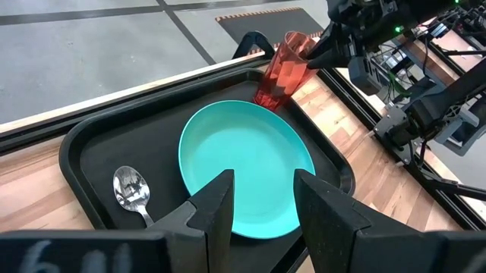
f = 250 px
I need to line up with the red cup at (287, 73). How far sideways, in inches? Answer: 2.6 inches right
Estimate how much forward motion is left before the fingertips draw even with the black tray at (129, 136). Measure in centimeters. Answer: 26.1 centimeters
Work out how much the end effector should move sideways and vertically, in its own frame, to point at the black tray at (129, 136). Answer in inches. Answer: 7.5 inches left / 2.8 inches down
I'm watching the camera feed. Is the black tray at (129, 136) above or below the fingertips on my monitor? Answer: above
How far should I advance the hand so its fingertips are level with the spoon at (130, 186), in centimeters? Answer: 19.3 centimeters
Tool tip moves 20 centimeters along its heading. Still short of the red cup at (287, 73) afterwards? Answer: yes
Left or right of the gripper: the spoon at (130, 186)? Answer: left
